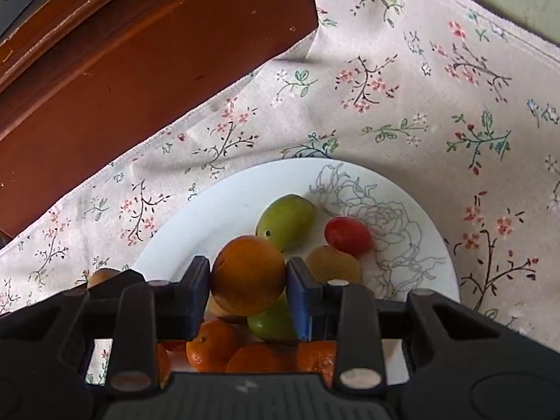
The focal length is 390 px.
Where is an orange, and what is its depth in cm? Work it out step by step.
Position in the image: (249, 270)
Opposite edges: (223, 309), (271, 243)
Apparent size = sqrt((271 - 223)**2 + (309 - 243)**2) = 82 px
True size ~ 3.0 cm
Distance = focal length * true size / apparent size = 390 * 3.0 / 82 = 14.3 cm
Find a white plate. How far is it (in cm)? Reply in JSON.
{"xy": [408, 258], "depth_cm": 17.9}
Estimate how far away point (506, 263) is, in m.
0.160
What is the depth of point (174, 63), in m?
0.306
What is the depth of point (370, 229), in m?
0.200
